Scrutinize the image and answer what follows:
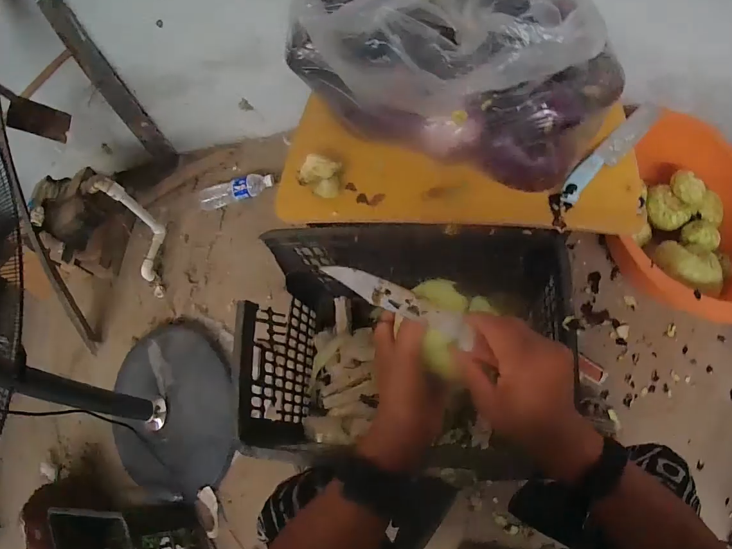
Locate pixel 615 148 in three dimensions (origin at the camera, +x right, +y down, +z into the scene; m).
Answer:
(0.399, -0.228, 0.543)

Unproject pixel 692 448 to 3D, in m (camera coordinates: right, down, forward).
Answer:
(0.675, 0.357, 0.559)

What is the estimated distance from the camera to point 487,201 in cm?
54.0

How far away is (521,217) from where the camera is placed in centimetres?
52.6

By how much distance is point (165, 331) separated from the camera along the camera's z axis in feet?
2.95

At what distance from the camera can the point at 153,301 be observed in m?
0.97

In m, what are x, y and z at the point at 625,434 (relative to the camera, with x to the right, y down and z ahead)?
(0.512, 0.316, 0.620)

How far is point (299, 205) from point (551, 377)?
0.48m

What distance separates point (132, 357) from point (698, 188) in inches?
55.17

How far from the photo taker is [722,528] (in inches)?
18.10

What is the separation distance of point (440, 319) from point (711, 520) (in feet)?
2.82

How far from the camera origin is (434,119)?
436 millimetres

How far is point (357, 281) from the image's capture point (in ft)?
0.88

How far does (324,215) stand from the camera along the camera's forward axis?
0.61m

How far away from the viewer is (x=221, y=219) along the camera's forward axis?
3.296 ft
